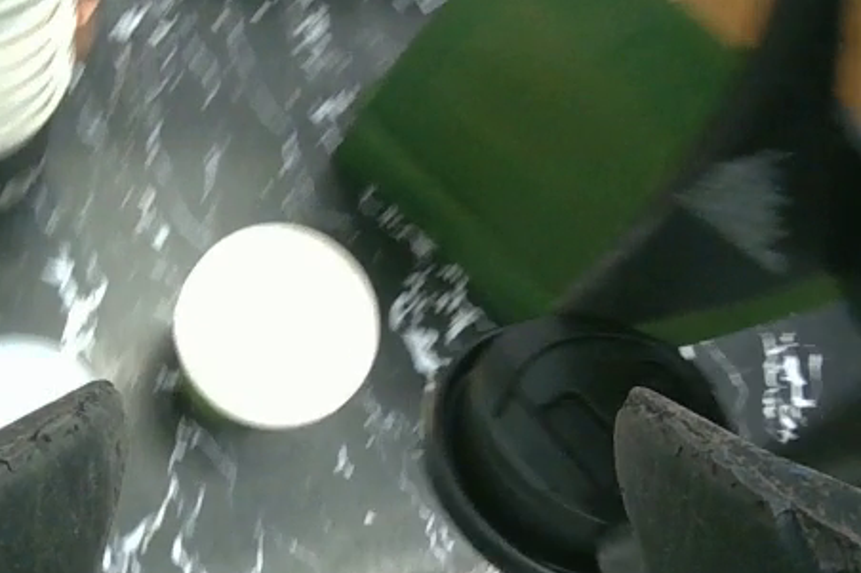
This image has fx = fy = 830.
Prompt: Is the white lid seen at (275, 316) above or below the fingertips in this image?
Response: Above

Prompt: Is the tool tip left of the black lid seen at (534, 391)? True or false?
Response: True

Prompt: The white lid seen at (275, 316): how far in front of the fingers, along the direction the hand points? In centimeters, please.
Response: 14.3

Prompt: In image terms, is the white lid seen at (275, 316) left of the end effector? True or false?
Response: True

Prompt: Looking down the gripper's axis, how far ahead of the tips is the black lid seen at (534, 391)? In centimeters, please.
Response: 4.0

